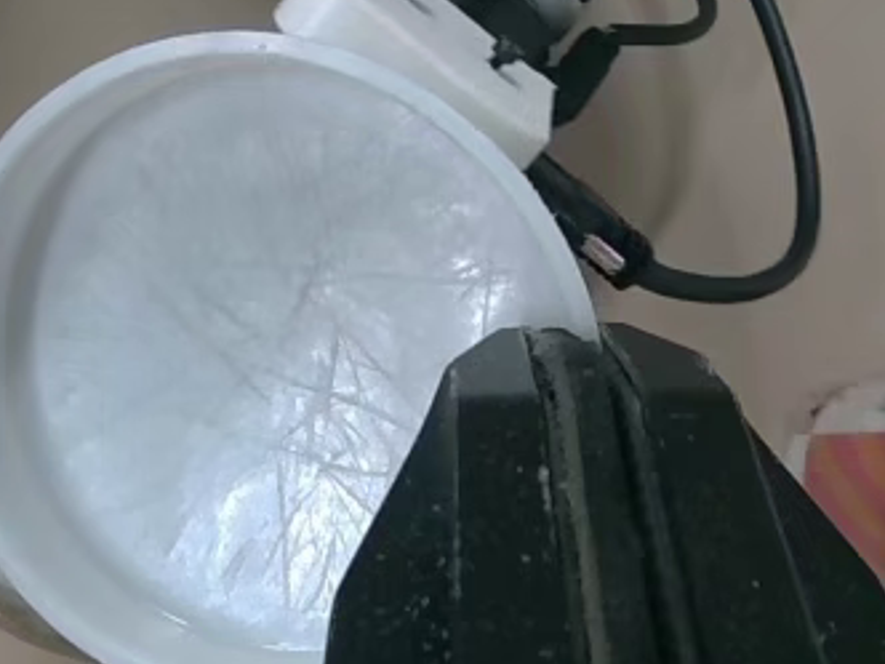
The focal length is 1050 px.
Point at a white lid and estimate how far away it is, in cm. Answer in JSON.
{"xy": [222, 260], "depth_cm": 10.9}
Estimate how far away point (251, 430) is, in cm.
11.0
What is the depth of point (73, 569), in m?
0.103
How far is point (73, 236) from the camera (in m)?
0.106
